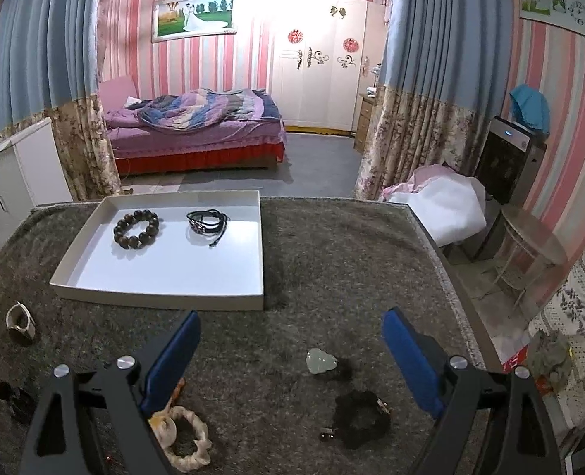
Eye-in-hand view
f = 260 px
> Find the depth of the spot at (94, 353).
The spot at (94, 353) sits about 8.6 in away.
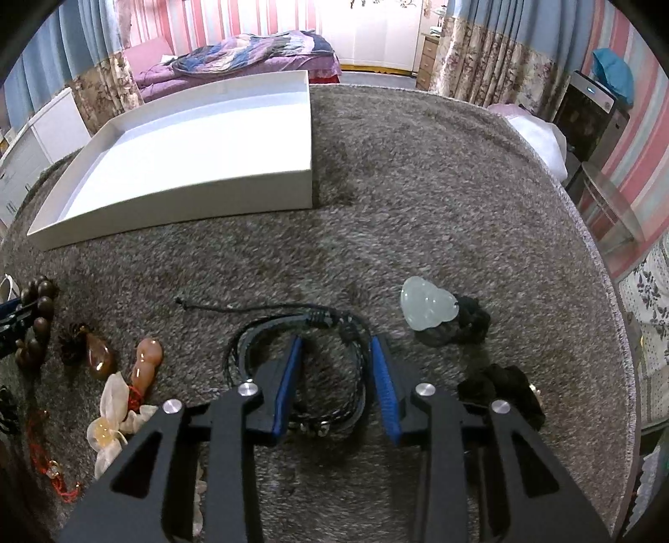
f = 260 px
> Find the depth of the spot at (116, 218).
The spot at (116, 218) sits about 5.6 in away.
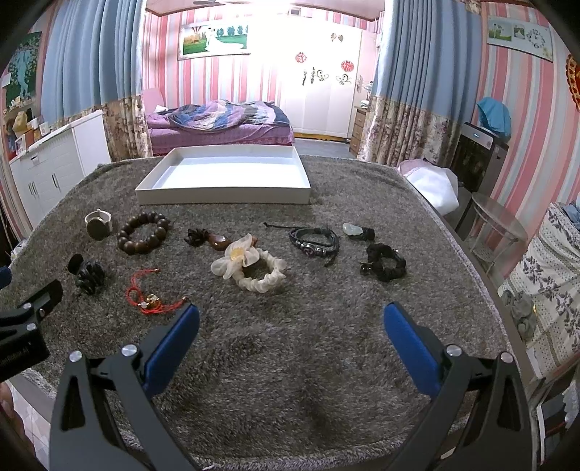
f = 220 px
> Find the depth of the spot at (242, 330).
The spot at (242, 330) sits about 8.1 in away.
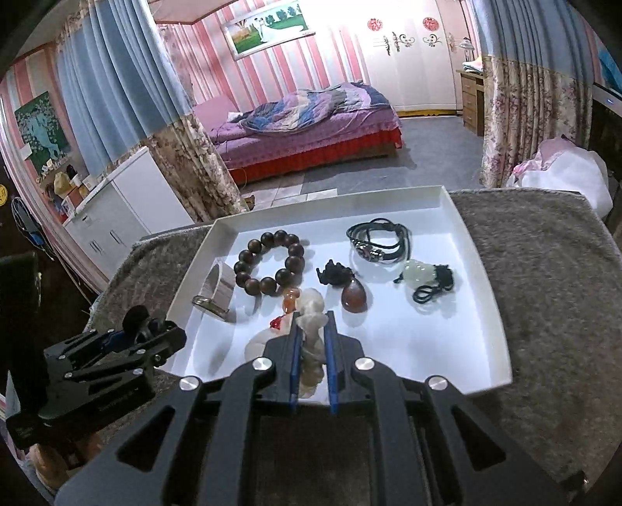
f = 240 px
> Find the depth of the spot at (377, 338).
The spot at (377, 338) sits about 7.7 in away.
